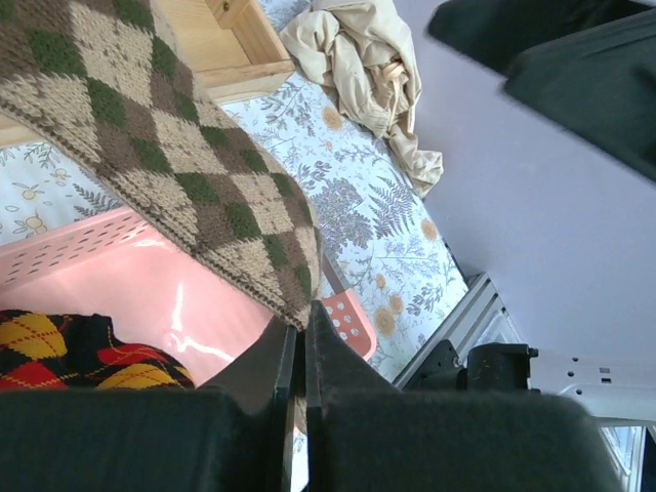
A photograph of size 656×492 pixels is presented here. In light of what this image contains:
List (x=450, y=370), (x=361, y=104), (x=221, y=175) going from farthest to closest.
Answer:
(x=361, y=104)
(x=450, y=370)
(x=221, y=175)

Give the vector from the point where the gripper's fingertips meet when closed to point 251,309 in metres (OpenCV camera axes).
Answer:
(-0.070, 0.044, 0.297)

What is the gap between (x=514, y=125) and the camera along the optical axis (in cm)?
70.0

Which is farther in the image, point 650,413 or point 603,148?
point 650,413

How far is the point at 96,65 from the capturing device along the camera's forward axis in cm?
9.7

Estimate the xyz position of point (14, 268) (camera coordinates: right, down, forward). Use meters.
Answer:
(-0.206, 0.014, 0.278)

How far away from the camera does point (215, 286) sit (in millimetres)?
427

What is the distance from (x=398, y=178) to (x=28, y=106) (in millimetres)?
672

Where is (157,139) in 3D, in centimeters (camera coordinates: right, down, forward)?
(-4.2, -2.6, 10.6)

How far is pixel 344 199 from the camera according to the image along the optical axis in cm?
61.5

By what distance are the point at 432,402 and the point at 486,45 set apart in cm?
18.7

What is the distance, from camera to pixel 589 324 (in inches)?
29.54

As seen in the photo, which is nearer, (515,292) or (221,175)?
(221,175)

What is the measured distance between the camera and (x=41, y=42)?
0.09 meters

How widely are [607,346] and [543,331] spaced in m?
0.10

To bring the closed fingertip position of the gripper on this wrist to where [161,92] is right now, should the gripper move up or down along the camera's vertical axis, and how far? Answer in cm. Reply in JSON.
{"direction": "up", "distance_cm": 6.2}

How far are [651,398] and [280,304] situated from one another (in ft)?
1.46

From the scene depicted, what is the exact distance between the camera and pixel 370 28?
62.6cm

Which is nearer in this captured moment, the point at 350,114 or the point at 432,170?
the point at 350,114

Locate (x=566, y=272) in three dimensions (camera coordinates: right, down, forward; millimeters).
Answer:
(393, 43, 739)

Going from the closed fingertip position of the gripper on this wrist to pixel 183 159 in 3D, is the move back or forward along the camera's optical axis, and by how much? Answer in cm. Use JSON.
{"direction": "back", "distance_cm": 3.7}

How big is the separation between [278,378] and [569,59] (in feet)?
0.38

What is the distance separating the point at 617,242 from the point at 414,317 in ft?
1.11

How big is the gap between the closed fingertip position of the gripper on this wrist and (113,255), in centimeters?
28.1

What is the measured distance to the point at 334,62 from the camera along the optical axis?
64.0 centimetres

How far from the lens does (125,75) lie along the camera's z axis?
10.5cm

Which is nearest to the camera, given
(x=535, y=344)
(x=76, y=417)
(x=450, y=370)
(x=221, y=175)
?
(x=76, y=417)
